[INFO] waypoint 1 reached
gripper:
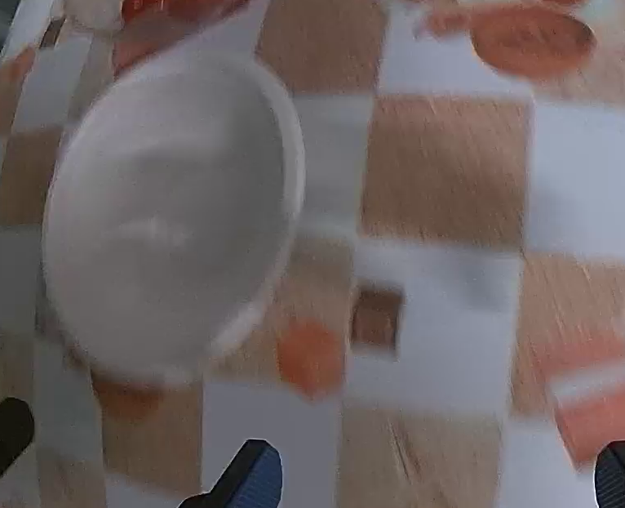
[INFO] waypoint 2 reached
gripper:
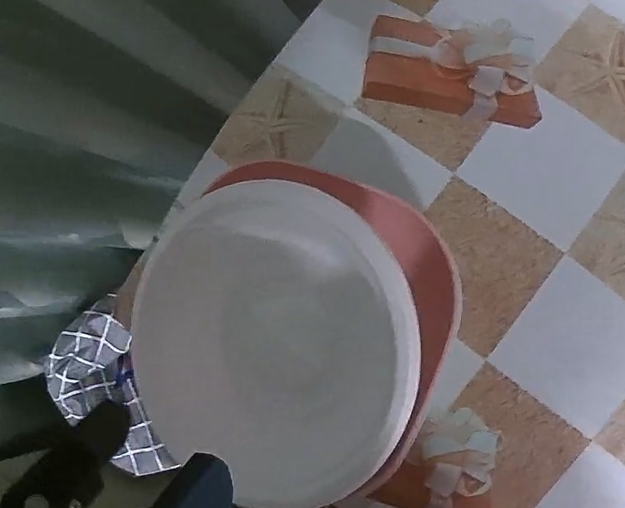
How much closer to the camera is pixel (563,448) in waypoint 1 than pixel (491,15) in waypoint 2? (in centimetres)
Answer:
6.8 centimeters
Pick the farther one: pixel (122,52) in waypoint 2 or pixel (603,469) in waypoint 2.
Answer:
Pixel (122,52) in waypoint 2
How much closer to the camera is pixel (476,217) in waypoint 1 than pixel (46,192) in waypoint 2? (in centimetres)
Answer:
35.8 centimeters
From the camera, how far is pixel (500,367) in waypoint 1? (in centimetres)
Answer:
About 14.7 centimeters
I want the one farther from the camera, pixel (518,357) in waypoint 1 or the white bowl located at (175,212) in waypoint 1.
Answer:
The white bowl located at (175,212) in waypoint 1
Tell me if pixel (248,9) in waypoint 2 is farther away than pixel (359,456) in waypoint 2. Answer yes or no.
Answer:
Yes
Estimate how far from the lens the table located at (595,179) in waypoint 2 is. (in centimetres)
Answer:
About 18.1 centimeters
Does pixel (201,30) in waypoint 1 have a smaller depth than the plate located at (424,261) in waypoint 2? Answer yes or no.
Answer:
No
